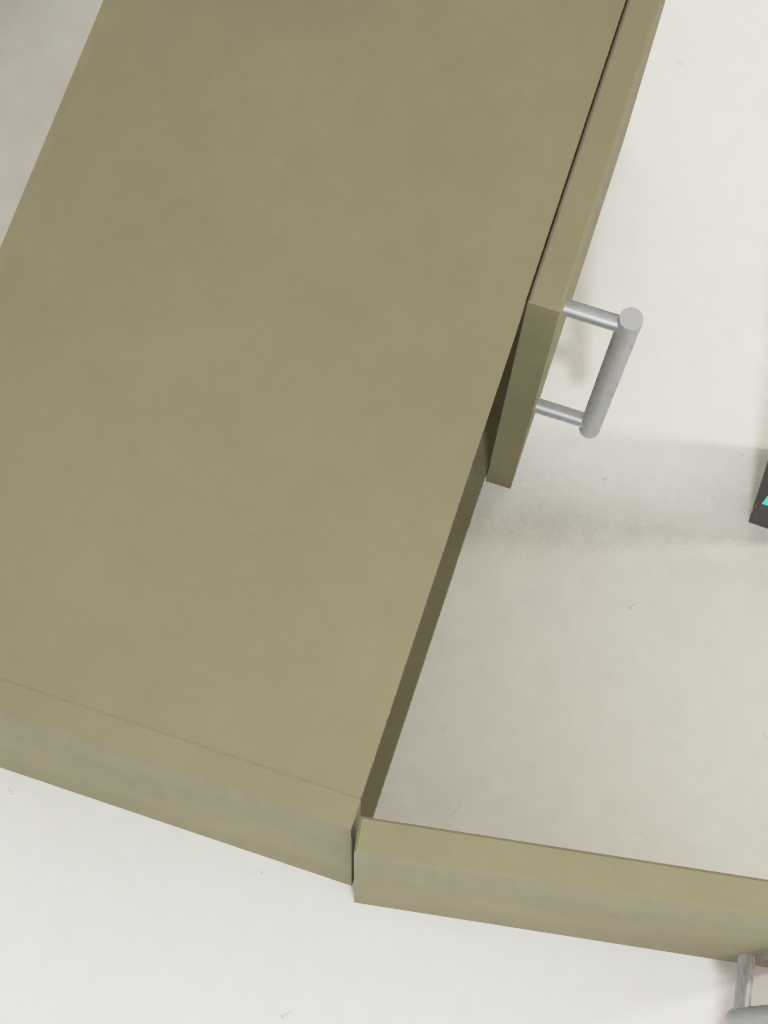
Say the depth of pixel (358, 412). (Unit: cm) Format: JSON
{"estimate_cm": 77.6}
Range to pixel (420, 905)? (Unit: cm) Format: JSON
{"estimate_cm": 93.0}
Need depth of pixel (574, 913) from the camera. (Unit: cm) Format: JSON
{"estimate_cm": 84.0}
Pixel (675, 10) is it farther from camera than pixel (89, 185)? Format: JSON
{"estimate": true}
